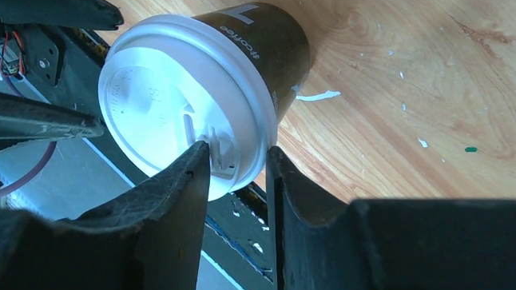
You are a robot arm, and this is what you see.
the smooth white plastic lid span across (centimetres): 8.1
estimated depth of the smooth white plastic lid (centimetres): 13.2
